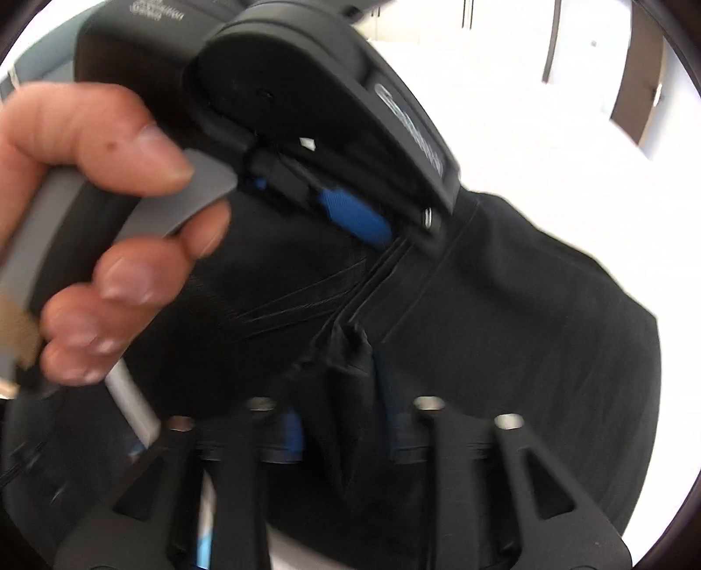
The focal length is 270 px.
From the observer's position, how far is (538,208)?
29.2 cm

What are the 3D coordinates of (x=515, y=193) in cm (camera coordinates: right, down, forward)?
(23.0, -14.1, 30.9)

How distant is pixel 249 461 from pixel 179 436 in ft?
0.09

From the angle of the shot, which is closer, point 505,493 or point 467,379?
point 505,493

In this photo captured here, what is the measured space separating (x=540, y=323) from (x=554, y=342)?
0.67 inches

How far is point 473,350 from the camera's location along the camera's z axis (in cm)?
15.0

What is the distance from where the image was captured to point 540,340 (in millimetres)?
147

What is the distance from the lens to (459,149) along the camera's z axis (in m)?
0.36

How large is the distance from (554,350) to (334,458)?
0.15 metres

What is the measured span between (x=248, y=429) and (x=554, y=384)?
0.17 metres

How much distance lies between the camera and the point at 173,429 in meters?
0.07

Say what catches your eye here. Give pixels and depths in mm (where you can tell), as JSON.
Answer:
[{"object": "pants", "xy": [504, 329], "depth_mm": 155}, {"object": "bed", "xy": [526, 132]}]

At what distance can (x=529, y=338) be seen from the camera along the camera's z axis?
0.489ft

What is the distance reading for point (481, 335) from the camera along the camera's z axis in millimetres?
155

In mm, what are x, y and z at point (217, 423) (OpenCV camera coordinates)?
(-43, 42, 72)

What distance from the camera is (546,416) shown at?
12.0 centimetres

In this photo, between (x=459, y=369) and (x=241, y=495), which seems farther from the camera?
(x=459, y=369)
